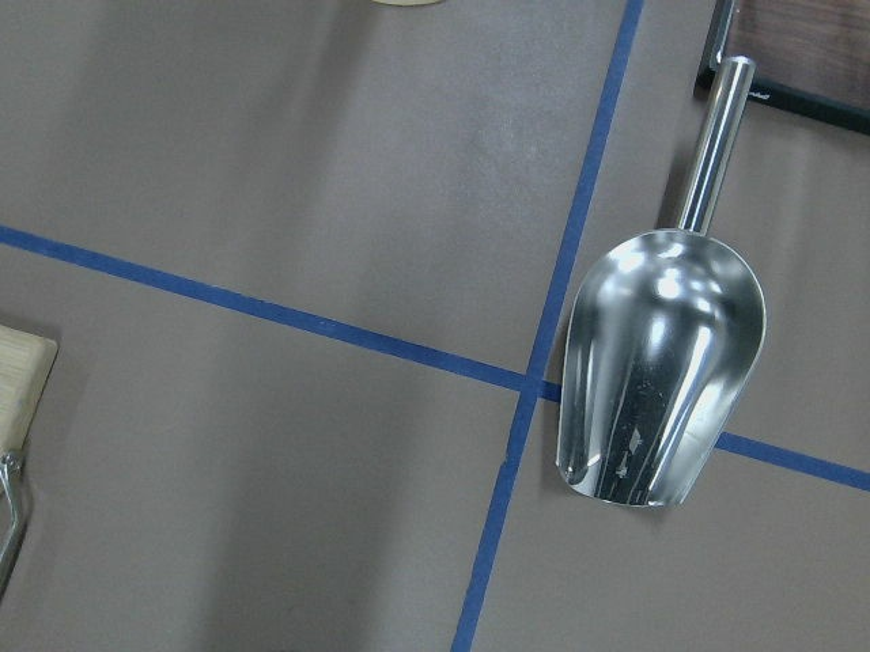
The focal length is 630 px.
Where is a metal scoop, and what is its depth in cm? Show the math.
Location: (666, 332)
Edges: (611, 250), (765, 326)
Size in pixels = √((765 - 611)² + (326 - 250)²) = 172 px
True size ≈ 8.4 cm
Depth = focal length × true size / size in pixels = 630 × 8.4 / 172 = 30.8 cm
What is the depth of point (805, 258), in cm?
36.3
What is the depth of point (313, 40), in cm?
37.6
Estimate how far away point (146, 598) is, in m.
0.334
